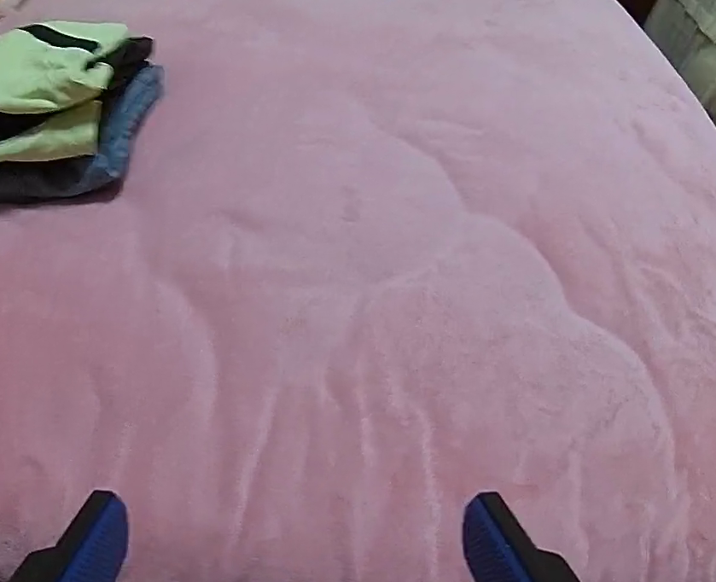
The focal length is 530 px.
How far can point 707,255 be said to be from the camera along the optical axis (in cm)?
58.6

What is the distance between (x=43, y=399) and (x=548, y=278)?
19.88 inches

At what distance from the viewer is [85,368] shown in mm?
416

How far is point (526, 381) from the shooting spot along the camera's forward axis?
45.3 cm

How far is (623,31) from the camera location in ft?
3.33

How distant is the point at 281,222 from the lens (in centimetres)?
53.3

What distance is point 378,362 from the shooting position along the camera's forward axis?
449 mm

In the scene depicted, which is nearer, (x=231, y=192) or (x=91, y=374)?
(x=91, y=374)

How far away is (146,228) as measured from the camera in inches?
20.30

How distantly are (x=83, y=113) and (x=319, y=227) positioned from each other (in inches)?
11.41

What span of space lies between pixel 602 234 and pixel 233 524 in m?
0.51

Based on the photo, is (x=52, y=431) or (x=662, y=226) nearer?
(x=52, y=431)

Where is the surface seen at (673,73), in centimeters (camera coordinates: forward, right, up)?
(91.8, 68.8, 48.6)

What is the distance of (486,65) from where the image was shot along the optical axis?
2.599 ft

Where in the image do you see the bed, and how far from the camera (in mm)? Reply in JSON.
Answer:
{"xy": [378, 229], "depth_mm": 538}

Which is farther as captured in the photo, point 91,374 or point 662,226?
point 662,226

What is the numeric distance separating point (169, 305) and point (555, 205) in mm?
448

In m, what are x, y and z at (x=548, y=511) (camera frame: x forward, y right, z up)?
(0.388, 0.162, -0.175)
